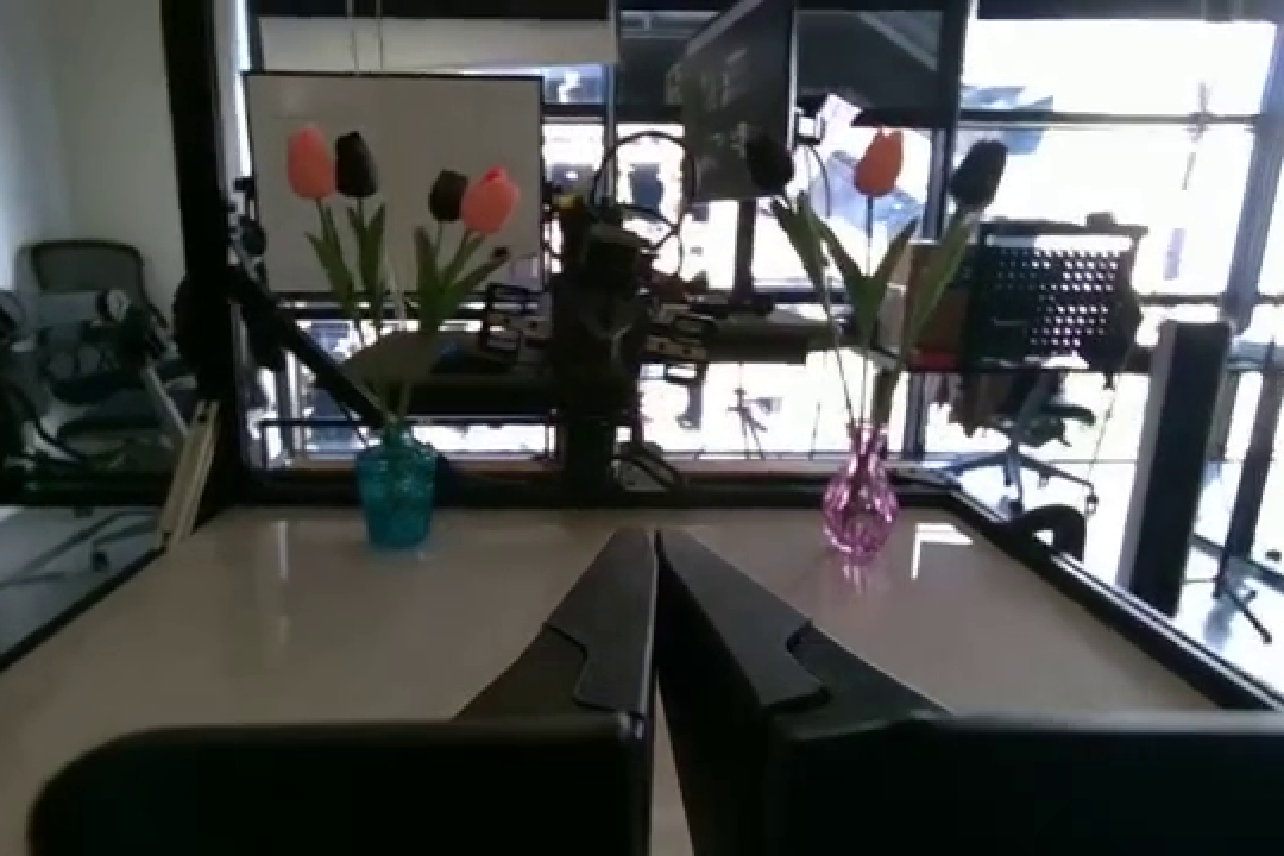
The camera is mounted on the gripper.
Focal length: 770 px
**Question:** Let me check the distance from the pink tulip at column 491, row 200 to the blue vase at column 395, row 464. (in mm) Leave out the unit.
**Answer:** 244

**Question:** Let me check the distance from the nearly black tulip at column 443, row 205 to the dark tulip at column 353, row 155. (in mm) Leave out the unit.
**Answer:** 123

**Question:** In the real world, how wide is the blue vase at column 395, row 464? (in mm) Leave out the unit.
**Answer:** 62

